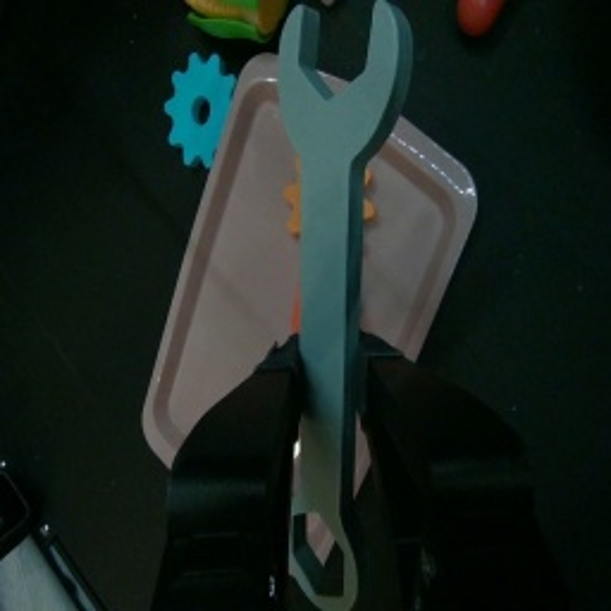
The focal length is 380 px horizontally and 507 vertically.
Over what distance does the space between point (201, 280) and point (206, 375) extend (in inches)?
1.92

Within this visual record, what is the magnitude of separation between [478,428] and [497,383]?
151 millimetres

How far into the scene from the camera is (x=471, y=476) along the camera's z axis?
0.071 meters

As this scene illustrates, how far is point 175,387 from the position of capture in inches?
10.36

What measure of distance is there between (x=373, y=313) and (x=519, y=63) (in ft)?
0.410

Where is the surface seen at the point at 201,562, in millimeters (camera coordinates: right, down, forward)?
(-19, 35, 68)

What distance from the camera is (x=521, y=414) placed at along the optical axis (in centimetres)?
20.8

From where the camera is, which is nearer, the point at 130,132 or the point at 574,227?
the point at 574,227

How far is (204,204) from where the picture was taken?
0.769ft

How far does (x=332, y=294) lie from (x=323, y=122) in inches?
1.46

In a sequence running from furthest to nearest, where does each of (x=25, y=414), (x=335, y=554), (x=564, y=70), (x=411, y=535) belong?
(x=25, y=414) → (x=335, y=554) → (x=564, y=70) → (x=411, y=535)

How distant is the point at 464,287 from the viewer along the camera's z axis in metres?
0.210

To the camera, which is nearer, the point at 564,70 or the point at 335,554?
the point at 564,70

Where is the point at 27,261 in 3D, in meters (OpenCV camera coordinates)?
(-0.223, -0.025, 0.295)

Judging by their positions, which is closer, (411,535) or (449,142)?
(411,535)

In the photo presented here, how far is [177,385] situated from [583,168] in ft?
0.856

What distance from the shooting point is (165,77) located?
244mm

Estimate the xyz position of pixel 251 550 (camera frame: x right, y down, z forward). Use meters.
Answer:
(-0.010, 0.034, 0.069)

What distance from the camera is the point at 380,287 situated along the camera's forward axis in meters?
0.218

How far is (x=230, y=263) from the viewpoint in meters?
0.242

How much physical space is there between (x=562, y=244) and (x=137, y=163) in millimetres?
263

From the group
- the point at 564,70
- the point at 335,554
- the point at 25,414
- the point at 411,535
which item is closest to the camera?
the point at 411,535

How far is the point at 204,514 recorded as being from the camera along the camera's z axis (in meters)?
0.070
